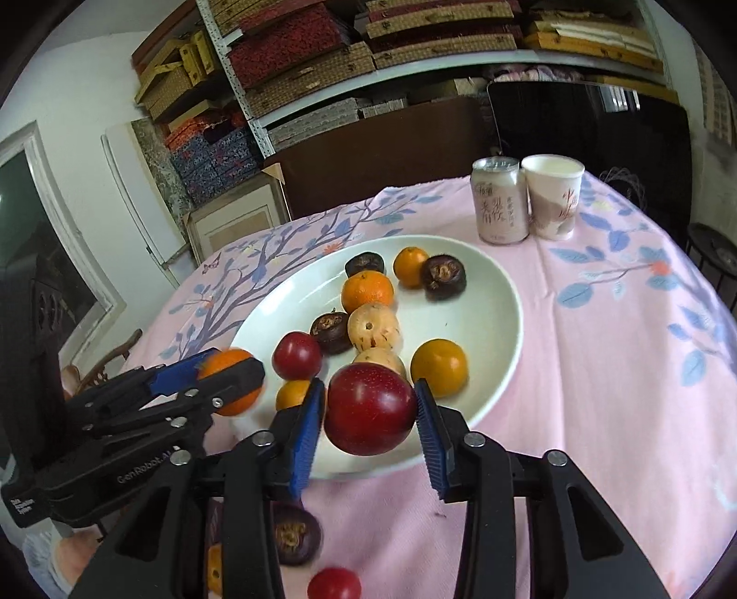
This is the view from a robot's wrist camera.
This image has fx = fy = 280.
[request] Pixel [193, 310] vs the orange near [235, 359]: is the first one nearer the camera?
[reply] Nope
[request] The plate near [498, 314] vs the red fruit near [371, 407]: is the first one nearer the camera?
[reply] Nope
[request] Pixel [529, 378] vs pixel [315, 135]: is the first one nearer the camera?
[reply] Yep
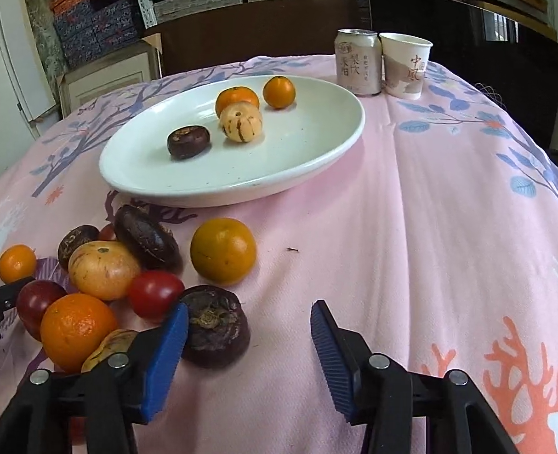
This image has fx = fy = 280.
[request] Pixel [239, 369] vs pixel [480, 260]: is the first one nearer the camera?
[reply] Yep
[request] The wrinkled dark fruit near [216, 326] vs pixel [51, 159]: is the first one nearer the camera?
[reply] Yep
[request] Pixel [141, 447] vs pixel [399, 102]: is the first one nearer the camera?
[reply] Yep
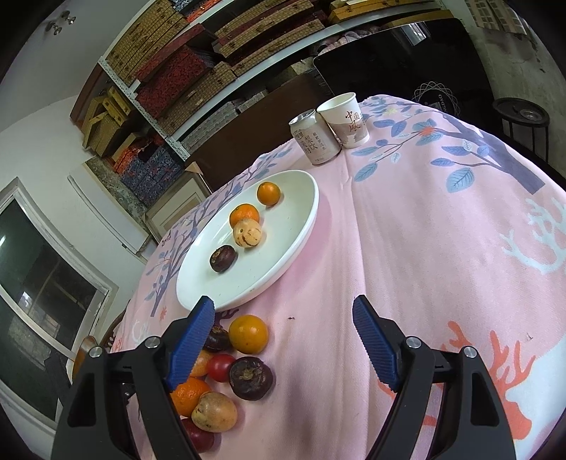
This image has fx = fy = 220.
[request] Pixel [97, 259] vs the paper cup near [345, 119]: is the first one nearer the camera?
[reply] Nope
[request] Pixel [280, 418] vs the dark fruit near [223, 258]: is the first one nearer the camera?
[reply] Yep
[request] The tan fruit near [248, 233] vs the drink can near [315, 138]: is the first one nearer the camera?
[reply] Yep
